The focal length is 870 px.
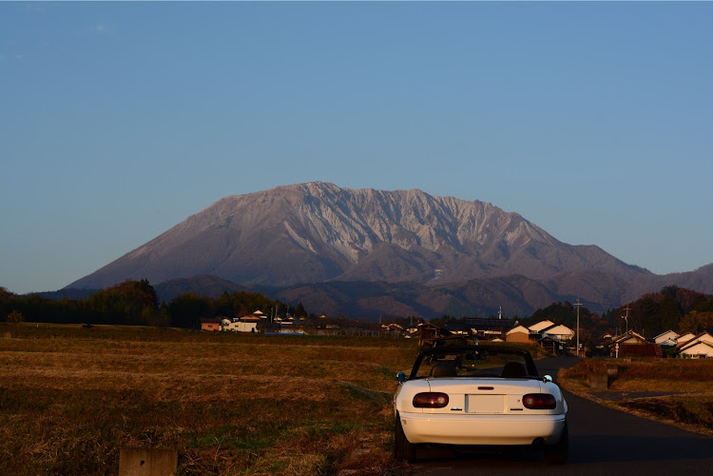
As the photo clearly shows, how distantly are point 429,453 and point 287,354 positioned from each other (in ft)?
200

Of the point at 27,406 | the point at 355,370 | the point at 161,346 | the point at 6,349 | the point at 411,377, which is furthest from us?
the point at 161,346

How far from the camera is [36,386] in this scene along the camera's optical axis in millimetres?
31406

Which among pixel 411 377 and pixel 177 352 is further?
pixel 177 352

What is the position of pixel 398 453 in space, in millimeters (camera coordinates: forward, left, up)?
(11031, -534, -2718)

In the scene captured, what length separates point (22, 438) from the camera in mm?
14836

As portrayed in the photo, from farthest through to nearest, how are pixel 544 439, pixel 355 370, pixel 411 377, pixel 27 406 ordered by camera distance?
pixel 355 370
pixel 27 406
pixel 411 377
pixel 544 439

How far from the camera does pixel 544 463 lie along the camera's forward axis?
11.2 metres

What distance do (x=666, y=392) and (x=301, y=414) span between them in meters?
16.5

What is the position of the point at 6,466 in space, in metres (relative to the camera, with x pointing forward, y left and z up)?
(13.69, 5.49, -3.57)

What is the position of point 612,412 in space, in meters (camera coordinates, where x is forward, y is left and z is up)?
(21.34, -6.26, -4.26)

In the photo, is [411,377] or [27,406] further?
[27,406]

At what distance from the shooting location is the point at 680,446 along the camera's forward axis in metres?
13.6

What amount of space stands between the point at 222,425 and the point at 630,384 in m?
27.3

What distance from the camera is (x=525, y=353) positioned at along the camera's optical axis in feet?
38.9

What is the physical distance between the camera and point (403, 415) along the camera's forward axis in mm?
10625

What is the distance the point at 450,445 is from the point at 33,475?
655cm

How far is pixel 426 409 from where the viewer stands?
1044 centimetres

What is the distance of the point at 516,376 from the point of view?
11.5 m

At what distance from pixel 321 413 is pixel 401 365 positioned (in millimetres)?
45429

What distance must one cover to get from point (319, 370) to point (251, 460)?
3699 cm

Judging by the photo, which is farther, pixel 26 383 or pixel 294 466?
pixel 26 383

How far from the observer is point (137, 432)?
46.3 feet
